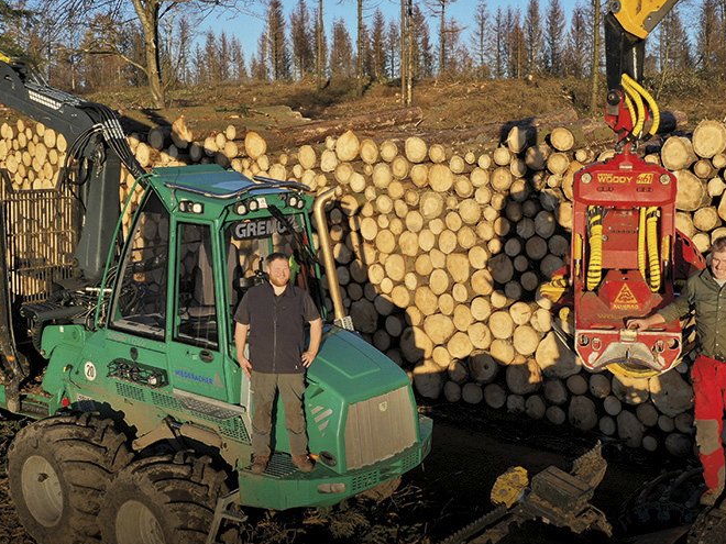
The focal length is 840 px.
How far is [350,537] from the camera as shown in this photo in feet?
18.2

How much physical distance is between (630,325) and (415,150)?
144 inches

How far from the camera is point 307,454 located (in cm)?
503

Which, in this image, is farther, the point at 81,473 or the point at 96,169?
the point at 96,169

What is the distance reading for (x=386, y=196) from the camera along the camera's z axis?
9.04 meters

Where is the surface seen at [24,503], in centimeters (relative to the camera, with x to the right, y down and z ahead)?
(-231, 158, 576)

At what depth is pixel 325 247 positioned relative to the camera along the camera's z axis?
219 inches

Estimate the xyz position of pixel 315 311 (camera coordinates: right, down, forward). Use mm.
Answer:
(-295, 245, 5183)

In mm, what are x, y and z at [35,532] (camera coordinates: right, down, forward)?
(-2221, 1770, 5729)

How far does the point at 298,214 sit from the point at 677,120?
8.75 m

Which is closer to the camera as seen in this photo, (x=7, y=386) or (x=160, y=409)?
(x=160, y=409)

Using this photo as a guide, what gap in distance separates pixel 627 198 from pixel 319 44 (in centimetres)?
3413

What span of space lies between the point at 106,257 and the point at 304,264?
1971 mm

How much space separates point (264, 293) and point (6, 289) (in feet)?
10.3

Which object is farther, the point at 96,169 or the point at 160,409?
the point at 96,169

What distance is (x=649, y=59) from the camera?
35.1m

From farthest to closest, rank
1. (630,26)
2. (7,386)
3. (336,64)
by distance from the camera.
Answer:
(336,64) → (7,386) → (630,26)

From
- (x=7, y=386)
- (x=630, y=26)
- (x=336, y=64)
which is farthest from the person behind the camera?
(x=336, y=64)

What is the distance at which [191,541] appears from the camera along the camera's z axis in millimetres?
4746

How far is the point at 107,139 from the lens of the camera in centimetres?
658

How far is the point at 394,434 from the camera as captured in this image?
5222mm

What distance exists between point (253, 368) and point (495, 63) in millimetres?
52453

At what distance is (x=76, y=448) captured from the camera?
5.39 meters
